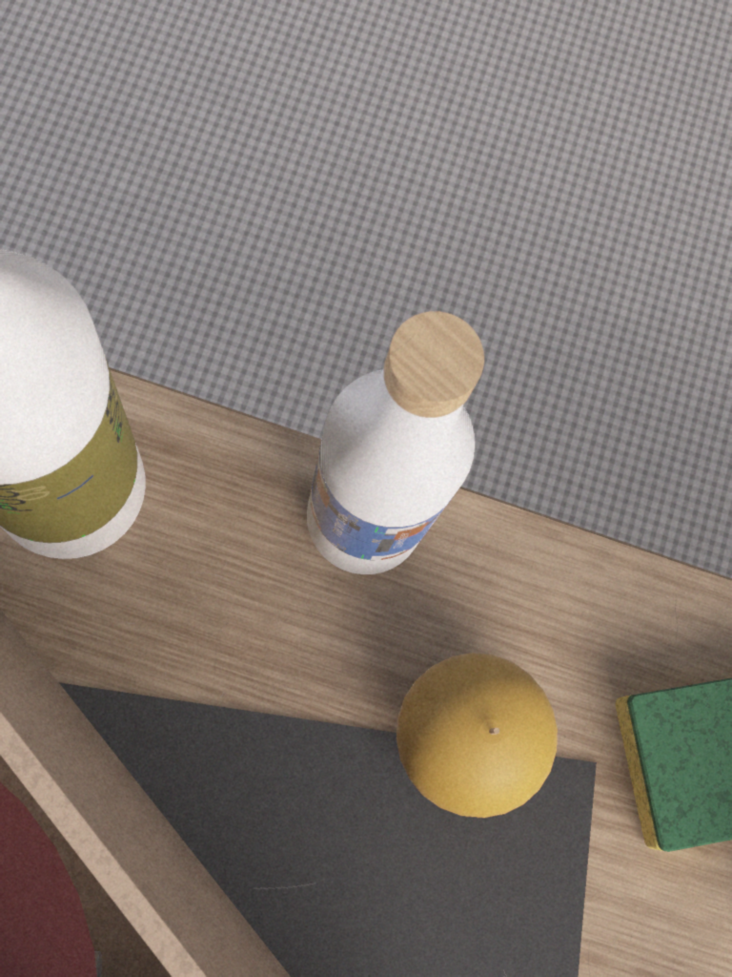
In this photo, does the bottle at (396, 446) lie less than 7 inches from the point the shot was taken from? No
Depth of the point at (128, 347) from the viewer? 49.0 inches
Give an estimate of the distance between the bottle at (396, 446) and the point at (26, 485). 5.4 inches
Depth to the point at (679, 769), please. 21.1 inches
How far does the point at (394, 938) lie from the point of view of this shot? 20.7 inches
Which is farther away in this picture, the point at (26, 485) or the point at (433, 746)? The point at (433, 746)
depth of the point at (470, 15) 54.8 inches
